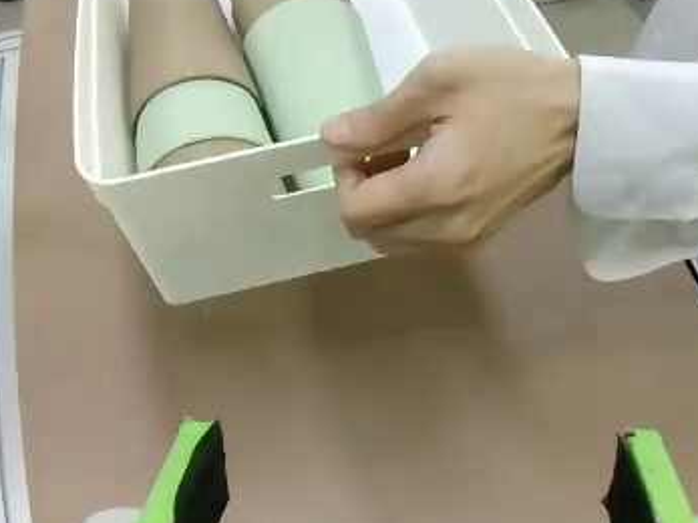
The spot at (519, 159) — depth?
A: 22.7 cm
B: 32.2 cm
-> B
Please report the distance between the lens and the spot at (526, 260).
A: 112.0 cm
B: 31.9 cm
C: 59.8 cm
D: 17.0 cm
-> C
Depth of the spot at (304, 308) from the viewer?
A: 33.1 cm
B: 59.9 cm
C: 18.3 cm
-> B
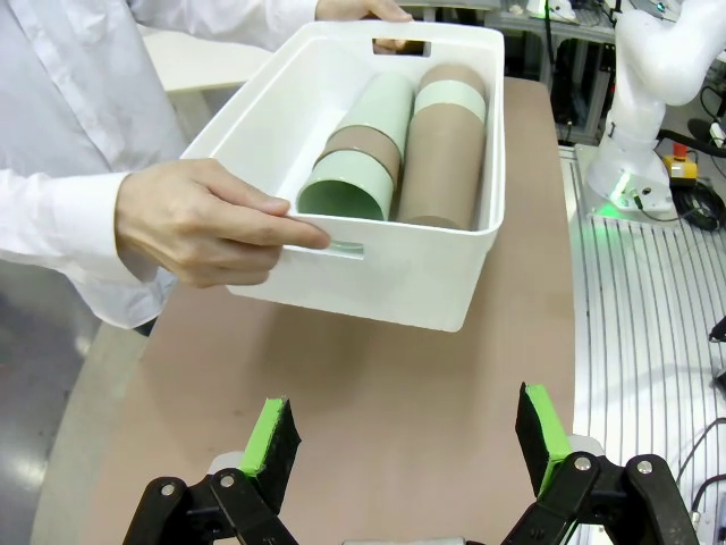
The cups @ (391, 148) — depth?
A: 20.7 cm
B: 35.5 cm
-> B
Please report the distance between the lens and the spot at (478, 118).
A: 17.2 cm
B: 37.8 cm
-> B
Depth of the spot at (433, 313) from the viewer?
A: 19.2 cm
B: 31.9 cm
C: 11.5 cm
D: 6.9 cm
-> B
